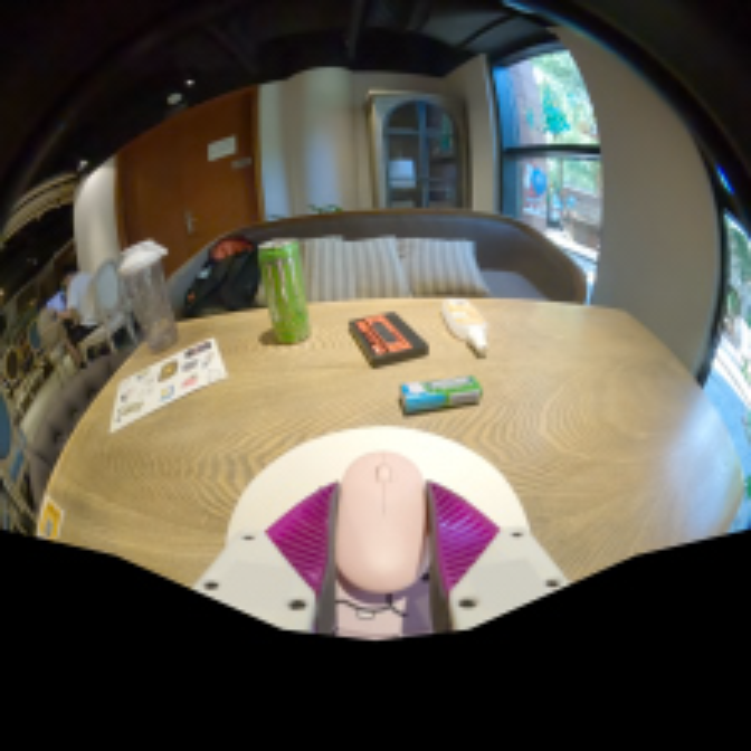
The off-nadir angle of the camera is 53°.
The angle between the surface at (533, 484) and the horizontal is 0°.
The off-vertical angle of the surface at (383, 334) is 90°.
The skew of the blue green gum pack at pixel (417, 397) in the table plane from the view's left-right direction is 8°.
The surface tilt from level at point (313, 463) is 1°.
